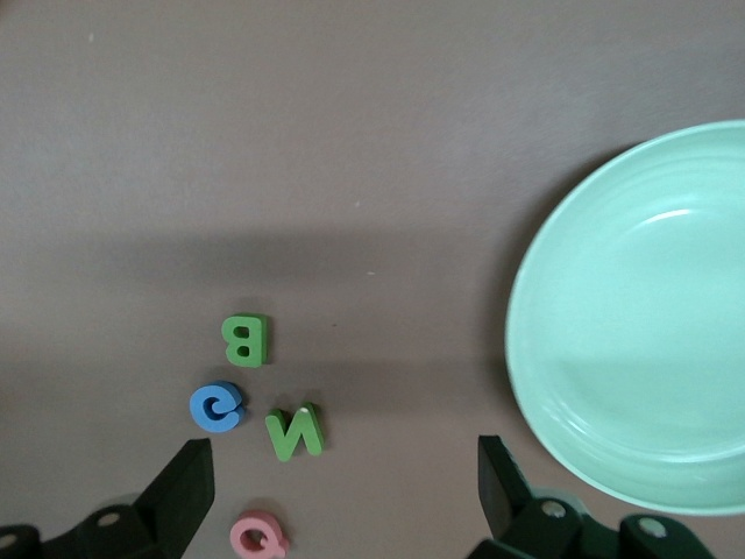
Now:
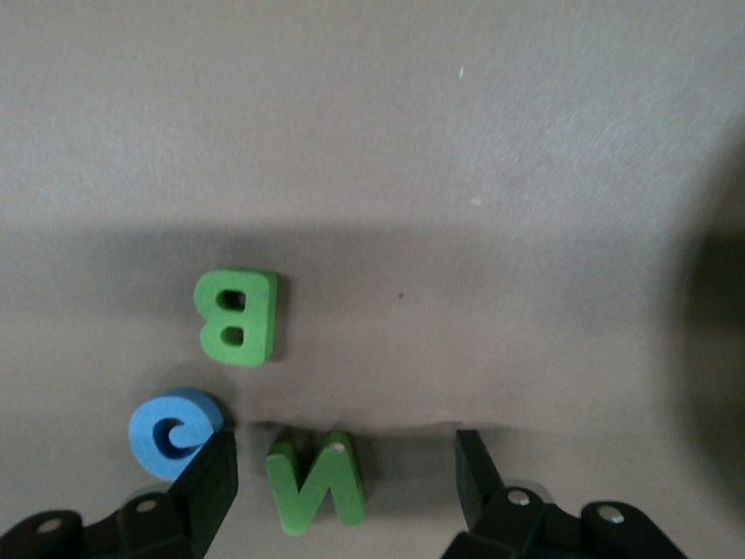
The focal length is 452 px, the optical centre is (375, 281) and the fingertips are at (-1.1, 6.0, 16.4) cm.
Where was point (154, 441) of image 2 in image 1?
[204, 410]
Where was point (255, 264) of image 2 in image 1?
[253, 311]
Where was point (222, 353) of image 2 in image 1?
[238, 360]
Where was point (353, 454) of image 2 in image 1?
[313, 413]
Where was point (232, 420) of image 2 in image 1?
[246, 398]
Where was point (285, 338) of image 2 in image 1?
[273, 351]
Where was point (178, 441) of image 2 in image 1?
[217, 410]
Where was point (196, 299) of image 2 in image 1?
[222, 332]
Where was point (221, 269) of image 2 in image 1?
[235, 315]
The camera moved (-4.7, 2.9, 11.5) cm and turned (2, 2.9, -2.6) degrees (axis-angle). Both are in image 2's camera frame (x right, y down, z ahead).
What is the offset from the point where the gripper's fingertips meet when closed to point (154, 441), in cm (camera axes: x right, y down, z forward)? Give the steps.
In image 1: (204, 410)
Lens distortion: small
Without the rotation = (204, 410) rotated by (-2, -2.9, 2.6) degrees = (169, 421)
Disparity in y = 421 - 441 = -20 px
Pixels from centre = 421 - 281 = 140 px
Depth = (focal length · move down - pixels from centre · move ahead) / disparity = (452 · 2.9 - 140 · 11.5) / (-20) = (1310.8 - 1610) / (-20) = -299.2 / (-20) = 15.0 cm
Right of the camera = (x - centre x) · depth / focal length = (154 - 375) · 15.0 / 452 = -7.3 cm
Down from the camera = (y - centre y) · depth / focal length = (441 - 281) · 15.0 / 452 = 5.3 cm
Offset = (right, down, depth) - fingertips = (-7.3, 5.3, 15.0) - (-1.1, 6.0, 16.4) = (-6.2, -0.7, -1.4) cm
Between the fingers? no
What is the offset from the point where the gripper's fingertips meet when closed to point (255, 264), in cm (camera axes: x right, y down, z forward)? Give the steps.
In image 1: (253, 311)
Lens distortion: small
Without the rotation = (253, 311) rotated by (-2, -2.9, 2.6) degrees = (226, 321)
Disparity in y = 321 - 264 = 57 px
Pixels from centre = 321 - 281 = 40 px
Depth = (focal length · move down - pixels from centre · move ahead) / disparity = (452 · 2.9 - 40 · 11.5) / 57 = (1310.8 - 460) / 57 = 850.8 / 57 = 14.9 cm
Right of the camera = (x - centre x) · depth / focal length = (255 - 375) · 14.9 / 452 = -4.0 cm
Down from the camera = (y - centre y) · depth / focal length = (264 - 281) · 14.9 / 452 = -0.6 cm
Offset = (right, down, depth) - fingertips = (-4.0, -0.6, 14.9) - (-1.1, 6.0, 16.4) = (-2.9, -6.6, -1.5) cm
Between the fingers? no
